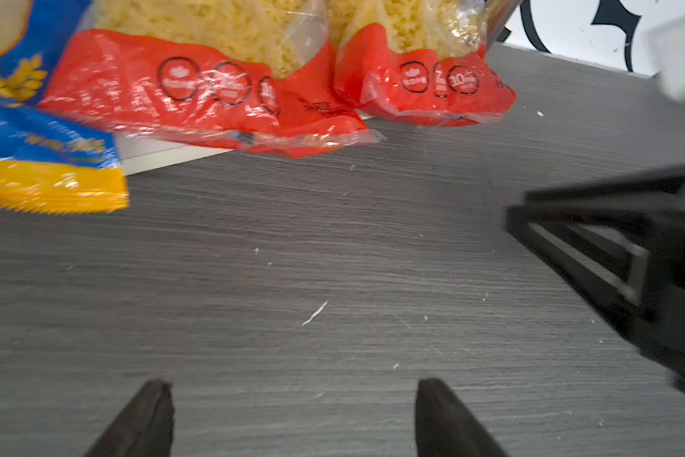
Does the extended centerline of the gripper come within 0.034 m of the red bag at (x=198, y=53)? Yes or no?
No

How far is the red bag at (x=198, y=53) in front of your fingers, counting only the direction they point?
About 6.1 in

